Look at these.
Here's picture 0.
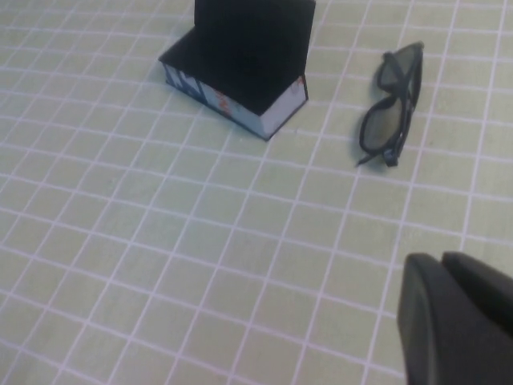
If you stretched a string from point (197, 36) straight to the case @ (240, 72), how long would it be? about 3.4in
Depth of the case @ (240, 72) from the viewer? about 19.9in
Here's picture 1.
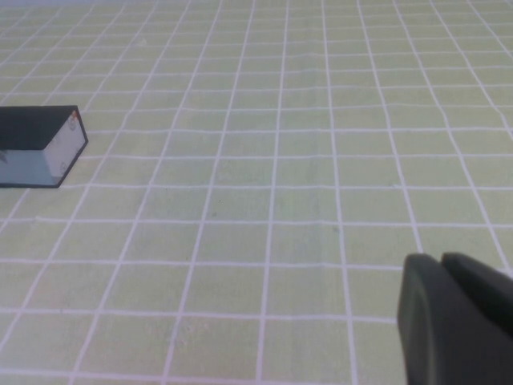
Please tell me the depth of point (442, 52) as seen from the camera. about 21.6in
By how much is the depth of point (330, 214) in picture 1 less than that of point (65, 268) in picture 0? 4.9in
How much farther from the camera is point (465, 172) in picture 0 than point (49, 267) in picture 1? 4.3in
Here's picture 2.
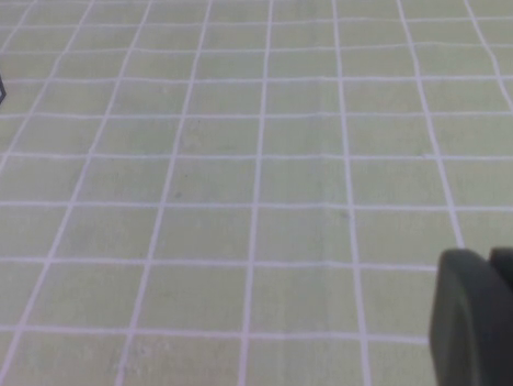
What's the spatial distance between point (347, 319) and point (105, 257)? about 4.7in
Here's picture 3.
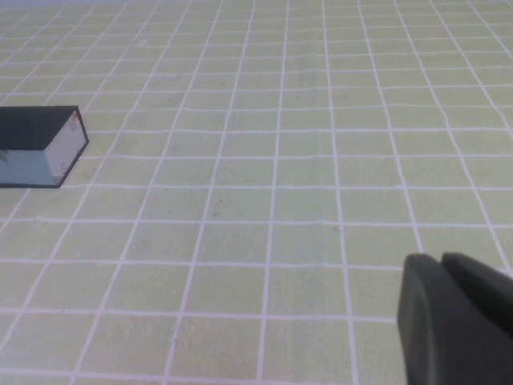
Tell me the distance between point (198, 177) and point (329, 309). about 6.3in
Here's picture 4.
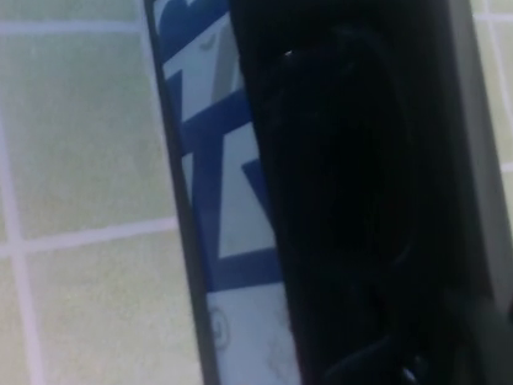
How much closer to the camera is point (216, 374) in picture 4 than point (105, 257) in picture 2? 6.0in
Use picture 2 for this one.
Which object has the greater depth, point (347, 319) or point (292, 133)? point (292, 133)
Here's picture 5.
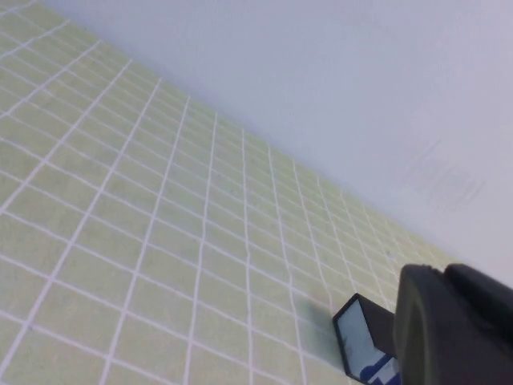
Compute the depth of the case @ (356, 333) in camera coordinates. about 16.7in
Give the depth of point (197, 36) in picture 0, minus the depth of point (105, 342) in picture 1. 10.9in
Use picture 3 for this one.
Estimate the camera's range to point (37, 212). about 14.5in
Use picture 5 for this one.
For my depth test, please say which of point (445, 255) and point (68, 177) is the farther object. point (445, 255)
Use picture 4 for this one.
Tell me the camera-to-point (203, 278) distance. about 6.7in
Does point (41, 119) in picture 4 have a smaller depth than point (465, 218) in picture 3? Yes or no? yes
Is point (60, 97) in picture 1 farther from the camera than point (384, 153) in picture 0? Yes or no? yes
